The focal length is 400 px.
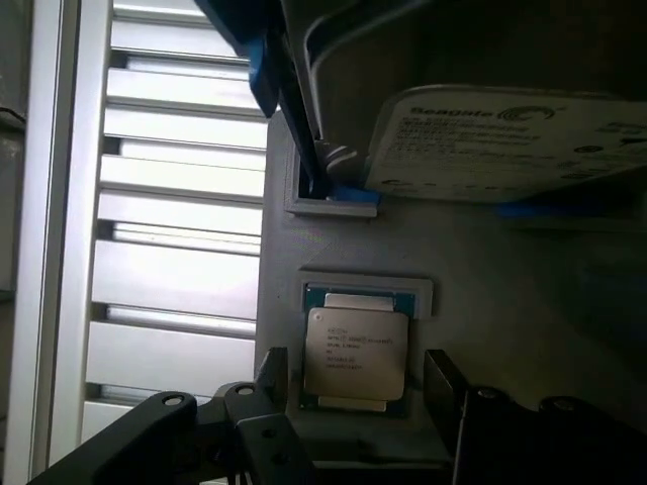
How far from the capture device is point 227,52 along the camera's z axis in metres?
0.181

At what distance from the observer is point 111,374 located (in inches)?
7.48

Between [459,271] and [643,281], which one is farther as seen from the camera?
[459,271]

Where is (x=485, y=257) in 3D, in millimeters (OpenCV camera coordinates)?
(71, 4, 173)

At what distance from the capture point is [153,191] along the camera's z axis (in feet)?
0.611

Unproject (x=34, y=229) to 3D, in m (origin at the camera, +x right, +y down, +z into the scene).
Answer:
(-0.137, -0.008, 0.187)

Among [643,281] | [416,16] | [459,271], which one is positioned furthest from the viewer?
[459,271]

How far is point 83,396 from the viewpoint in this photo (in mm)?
192

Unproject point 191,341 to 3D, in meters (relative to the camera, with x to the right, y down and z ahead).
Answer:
(-0.062, 0.044, 0.188)

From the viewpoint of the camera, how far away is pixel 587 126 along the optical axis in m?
0.065

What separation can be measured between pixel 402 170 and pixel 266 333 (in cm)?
10.3

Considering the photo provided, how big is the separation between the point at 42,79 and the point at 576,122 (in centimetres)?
21.7

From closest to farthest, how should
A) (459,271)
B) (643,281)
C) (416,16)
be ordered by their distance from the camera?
1. (416,16)
2. (643,281)
3. (459,271)

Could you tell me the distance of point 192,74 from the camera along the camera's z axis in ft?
0.601

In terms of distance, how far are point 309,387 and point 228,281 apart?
0.060 meters

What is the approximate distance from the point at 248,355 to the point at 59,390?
3.78 inches

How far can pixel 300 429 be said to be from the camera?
0.176 metres

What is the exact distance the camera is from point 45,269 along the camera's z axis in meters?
0.189

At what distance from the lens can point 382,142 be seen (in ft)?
0.274

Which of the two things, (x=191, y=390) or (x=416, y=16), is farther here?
(x=191, y=390)

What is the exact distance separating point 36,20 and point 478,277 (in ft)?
0.764

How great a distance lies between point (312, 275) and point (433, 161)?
0.082 metres

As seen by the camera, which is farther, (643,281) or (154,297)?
(154,297)
